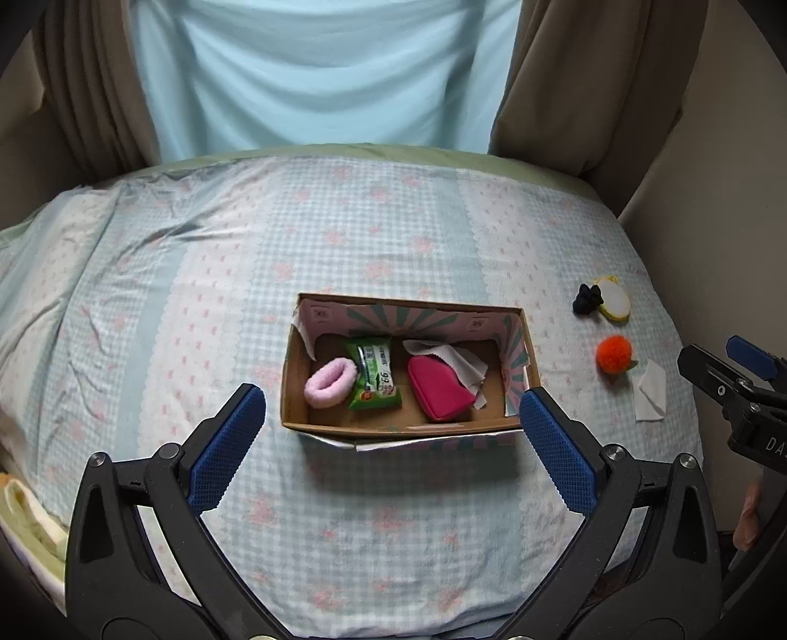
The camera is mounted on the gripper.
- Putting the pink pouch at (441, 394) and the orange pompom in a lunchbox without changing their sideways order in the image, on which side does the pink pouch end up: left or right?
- Left
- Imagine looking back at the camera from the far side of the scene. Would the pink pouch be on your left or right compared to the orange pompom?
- Right
